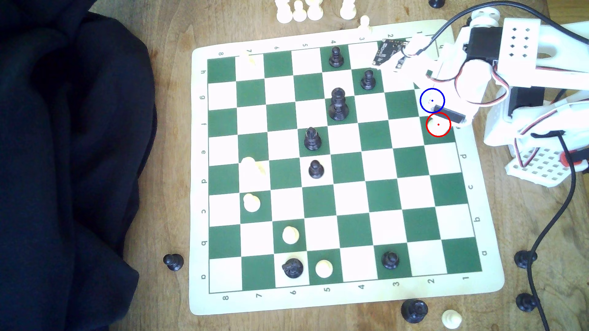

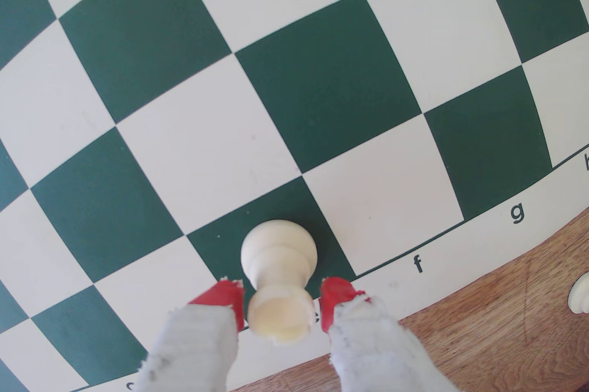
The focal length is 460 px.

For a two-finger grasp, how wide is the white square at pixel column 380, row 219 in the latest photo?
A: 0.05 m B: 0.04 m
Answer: B
